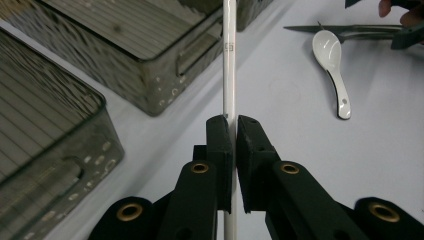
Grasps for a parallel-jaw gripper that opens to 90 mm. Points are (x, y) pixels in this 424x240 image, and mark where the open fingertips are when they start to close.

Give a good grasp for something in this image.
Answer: [[314, 74], [346, 74]]

